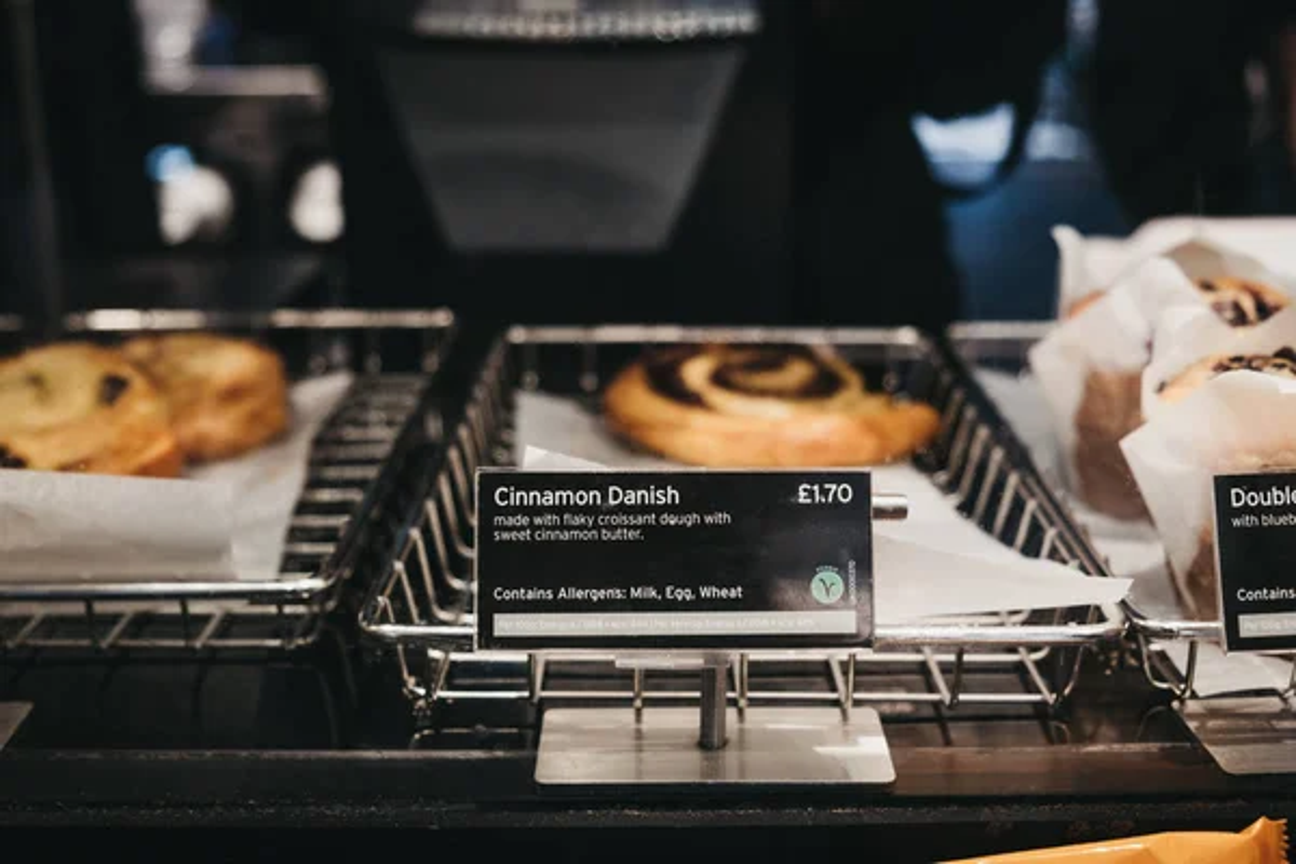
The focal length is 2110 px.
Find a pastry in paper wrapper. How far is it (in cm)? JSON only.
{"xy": [1124, 351], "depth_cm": 68.9}
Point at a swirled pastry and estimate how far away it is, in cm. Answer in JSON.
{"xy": [761, 407], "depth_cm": 74.5}
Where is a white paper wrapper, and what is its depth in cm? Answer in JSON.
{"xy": [901, 549], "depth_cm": 55.7}
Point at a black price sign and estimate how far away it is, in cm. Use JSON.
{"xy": [675, 558], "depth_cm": 54.3}
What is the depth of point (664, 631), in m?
0.540
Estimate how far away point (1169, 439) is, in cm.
61.4
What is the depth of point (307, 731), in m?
0.582
